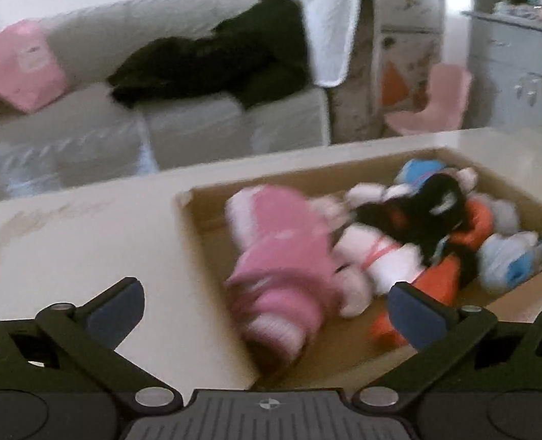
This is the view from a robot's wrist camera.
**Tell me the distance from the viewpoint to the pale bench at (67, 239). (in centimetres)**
38.3 centimetres

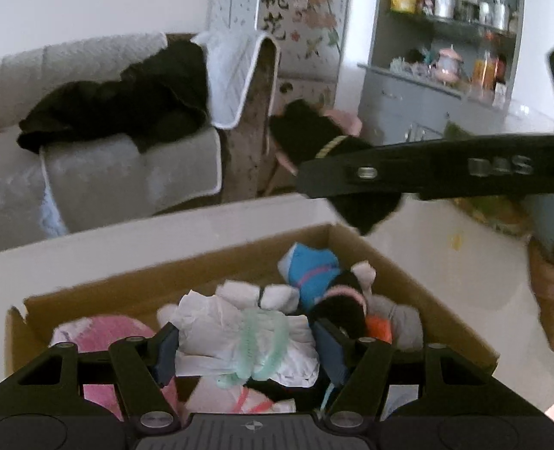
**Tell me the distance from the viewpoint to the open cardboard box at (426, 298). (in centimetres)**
26.3 centimetres

